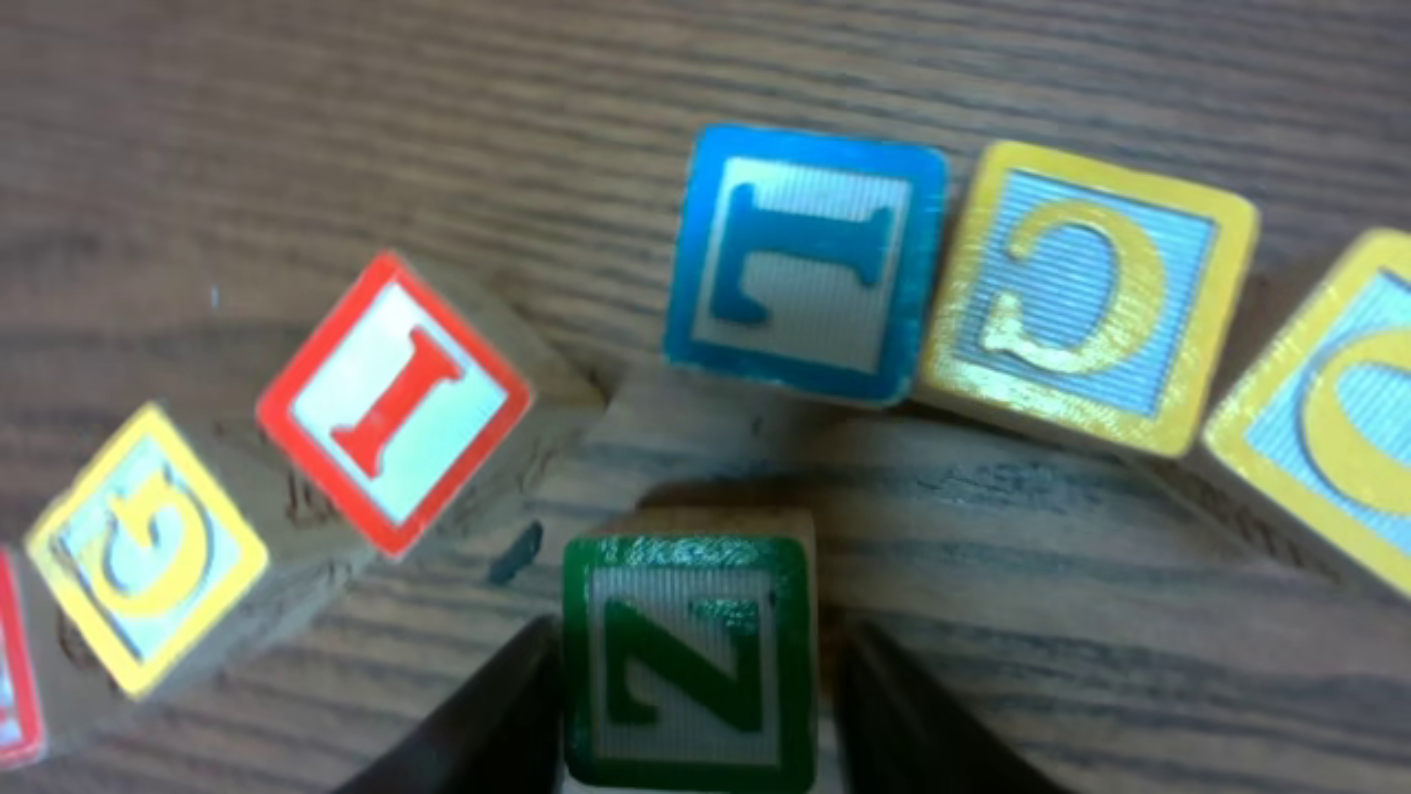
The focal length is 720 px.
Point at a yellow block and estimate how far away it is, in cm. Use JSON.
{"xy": [1099, 250], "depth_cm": 7.7}
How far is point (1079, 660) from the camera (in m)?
0.103
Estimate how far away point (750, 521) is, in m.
0.094
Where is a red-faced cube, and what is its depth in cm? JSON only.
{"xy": [424, 409], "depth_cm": 9.0}
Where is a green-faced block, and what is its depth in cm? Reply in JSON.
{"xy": [688, 583], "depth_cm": 8.3}
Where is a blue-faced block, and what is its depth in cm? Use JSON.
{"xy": [816, 208], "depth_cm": 8.2}
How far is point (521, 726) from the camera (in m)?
0.073
